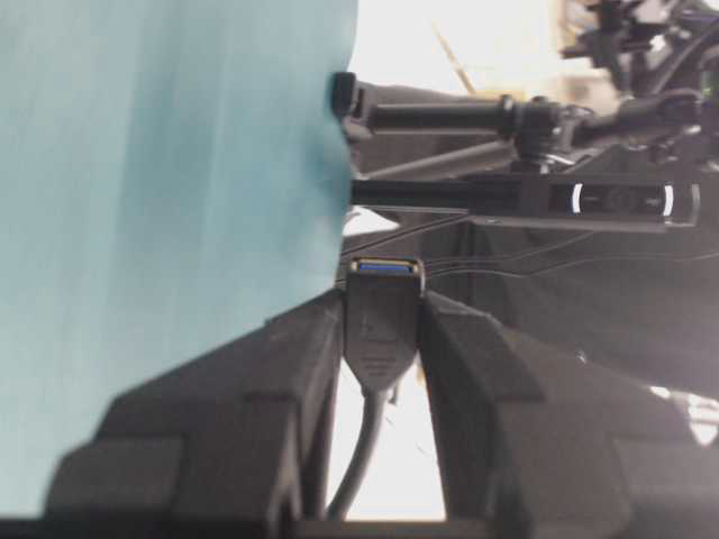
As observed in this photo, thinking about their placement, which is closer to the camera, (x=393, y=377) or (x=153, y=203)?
(x=393, y=377)

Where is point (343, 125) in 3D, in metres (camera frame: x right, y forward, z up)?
(-0.003, 0.568, 0.111)

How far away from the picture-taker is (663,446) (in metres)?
0.07

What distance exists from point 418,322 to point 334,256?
1.346 ft

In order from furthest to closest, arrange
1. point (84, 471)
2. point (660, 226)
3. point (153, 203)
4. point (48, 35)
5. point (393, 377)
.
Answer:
point (660, 226), point (153, 203), point (48, 35), point (393, 377), point (84, 471)

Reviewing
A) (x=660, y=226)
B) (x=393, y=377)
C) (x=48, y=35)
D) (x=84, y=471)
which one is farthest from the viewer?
(x=660, y=226)

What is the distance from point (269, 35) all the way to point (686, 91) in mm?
298

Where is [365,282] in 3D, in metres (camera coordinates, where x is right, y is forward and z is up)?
(0.004, 0.159, -0.004)

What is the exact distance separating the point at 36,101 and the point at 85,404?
0.13 metres

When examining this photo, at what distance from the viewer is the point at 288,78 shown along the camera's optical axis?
1.577ft

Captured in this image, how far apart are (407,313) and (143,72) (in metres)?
0.23

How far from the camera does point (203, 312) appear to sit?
0.41m

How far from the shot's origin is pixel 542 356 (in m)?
0.10

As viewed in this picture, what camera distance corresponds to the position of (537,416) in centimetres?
8.0

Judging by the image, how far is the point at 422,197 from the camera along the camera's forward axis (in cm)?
53.5

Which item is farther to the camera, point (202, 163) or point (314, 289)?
point (314, 289)

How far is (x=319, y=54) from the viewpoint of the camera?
0.53m

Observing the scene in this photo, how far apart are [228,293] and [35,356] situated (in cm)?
15.4

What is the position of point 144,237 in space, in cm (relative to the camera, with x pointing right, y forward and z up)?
(-10.0, 35.1, 1.4)

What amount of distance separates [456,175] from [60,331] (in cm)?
49.3

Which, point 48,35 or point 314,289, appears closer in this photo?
point 48,35

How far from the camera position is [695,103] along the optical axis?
499mm

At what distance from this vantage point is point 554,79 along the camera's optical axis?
448.2cm
